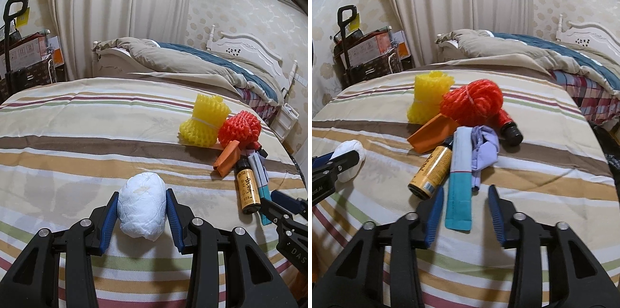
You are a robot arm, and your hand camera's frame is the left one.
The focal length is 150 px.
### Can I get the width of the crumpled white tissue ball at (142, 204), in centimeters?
about 3.5 centimeters

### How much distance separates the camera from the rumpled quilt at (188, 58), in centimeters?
about 47.0 centimeters

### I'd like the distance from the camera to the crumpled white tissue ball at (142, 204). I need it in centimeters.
about 9.6 centimeters

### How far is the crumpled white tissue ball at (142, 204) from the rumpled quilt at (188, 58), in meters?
about 0.607 meters

